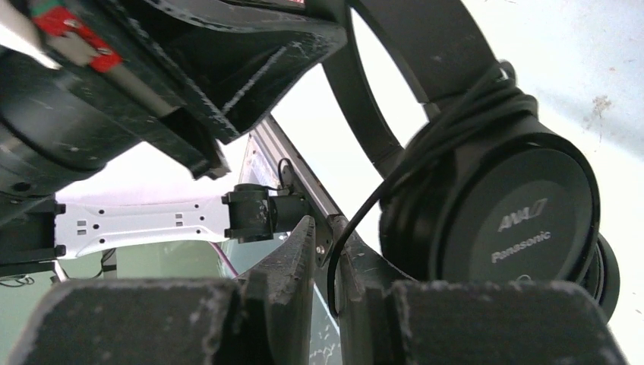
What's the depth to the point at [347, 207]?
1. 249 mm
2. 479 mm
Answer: 2
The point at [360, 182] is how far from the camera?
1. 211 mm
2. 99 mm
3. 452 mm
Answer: 3
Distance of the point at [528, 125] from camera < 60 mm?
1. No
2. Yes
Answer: 1
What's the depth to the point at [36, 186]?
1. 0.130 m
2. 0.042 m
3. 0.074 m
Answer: 1
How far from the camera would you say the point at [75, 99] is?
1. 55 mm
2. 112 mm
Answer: 2
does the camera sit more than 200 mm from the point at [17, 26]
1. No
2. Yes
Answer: 1
